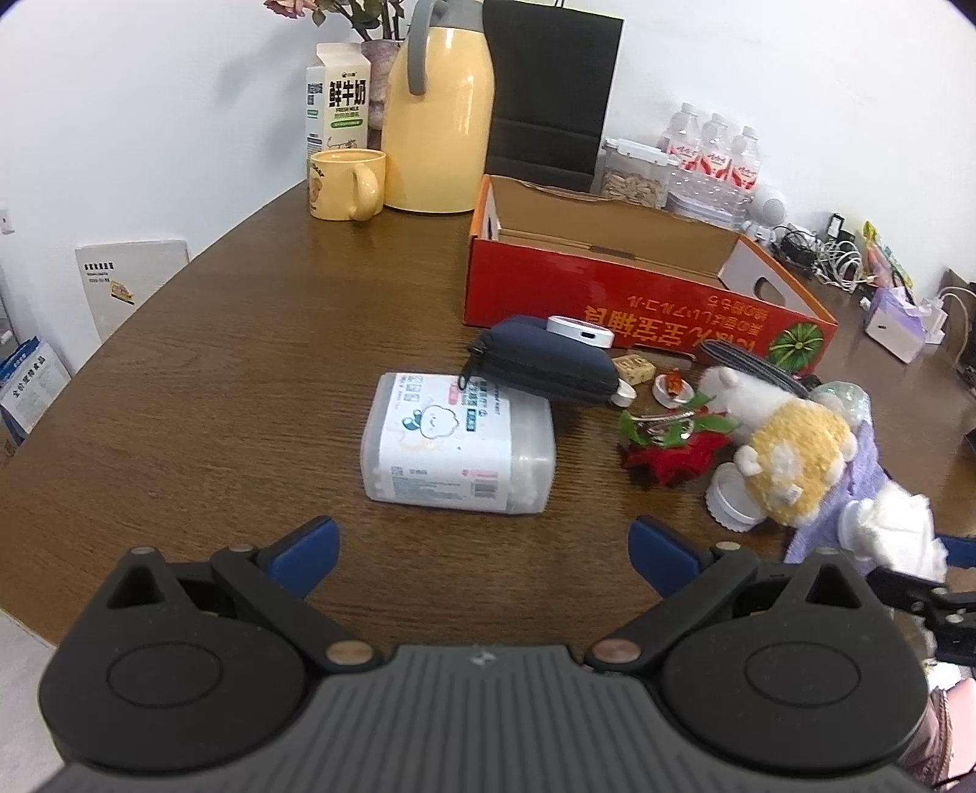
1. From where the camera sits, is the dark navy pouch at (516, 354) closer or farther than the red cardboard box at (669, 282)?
Closer
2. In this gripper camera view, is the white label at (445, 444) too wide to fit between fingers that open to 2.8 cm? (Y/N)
Y
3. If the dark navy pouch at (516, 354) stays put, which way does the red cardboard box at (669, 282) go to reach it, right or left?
Left
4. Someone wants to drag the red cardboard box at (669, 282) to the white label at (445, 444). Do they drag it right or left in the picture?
Left
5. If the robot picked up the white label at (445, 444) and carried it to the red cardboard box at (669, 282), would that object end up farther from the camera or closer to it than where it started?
Farther
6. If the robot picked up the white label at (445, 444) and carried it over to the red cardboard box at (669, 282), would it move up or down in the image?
Up
